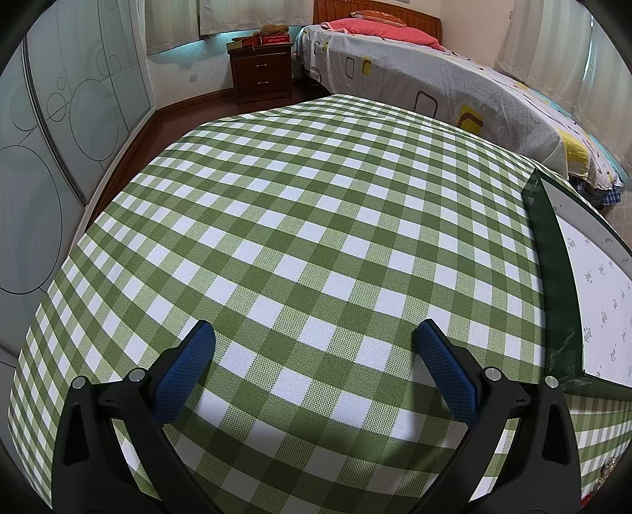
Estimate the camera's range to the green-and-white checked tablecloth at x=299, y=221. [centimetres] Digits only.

15.5

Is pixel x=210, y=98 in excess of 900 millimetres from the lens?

yes

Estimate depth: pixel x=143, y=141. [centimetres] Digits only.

129.1

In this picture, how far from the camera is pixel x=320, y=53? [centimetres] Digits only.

112.0

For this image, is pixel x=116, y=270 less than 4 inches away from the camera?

no

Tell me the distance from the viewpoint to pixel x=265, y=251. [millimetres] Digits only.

140

